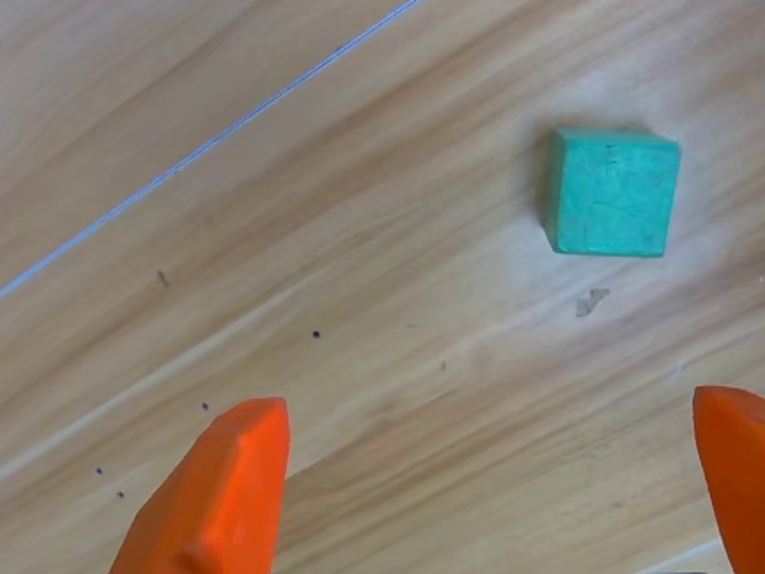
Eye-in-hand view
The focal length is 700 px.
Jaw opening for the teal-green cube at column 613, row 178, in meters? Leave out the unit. 0.043
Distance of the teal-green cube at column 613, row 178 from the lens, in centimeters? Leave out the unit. 24.3
